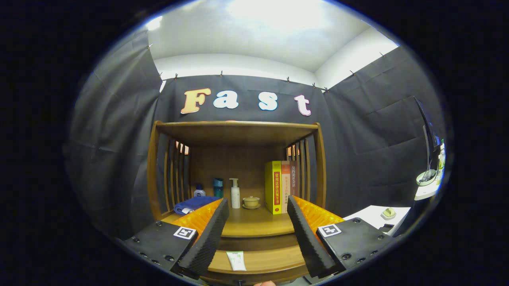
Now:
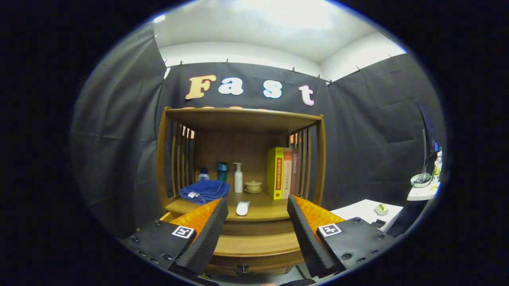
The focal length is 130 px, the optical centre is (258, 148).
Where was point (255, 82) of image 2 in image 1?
[250, 94]
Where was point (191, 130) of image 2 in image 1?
[184, 145]
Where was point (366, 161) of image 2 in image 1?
[368, 166]
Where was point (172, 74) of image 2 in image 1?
[168, 87]
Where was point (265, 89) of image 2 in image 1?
[260, 101]
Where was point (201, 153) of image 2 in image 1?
[196, 169]
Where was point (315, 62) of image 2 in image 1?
[309, 71]
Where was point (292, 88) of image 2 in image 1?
[287, 99]
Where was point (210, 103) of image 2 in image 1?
[206, 117]
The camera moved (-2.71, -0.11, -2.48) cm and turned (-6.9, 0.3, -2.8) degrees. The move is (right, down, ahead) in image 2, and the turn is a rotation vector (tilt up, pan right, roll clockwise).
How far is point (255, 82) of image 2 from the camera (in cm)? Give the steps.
Same point in image 1: (250, 94)
Lens distortion: too large to triangulate
Estimated depth ≈ 122.2 cm
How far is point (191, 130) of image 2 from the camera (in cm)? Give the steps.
Same point in image 1: (184, 145)
Lens distortion: too large to triangulate
Estimated depth ≈ 62.5 cm
